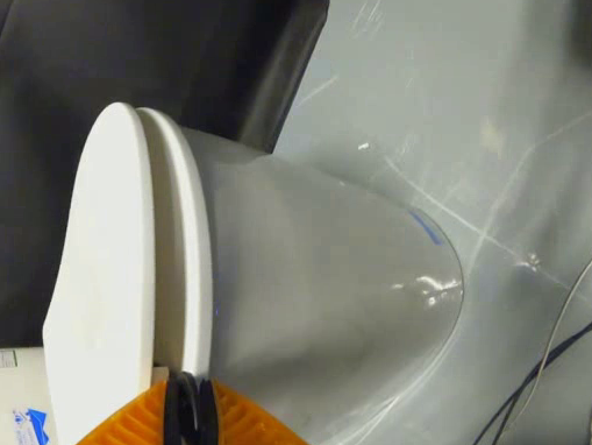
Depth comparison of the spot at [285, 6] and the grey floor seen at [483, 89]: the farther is the spot at [285, 6].
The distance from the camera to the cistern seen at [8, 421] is 339 mm.
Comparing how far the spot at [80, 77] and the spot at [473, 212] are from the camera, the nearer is the spot at [473, 212].
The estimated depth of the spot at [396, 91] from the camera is 567 mm.
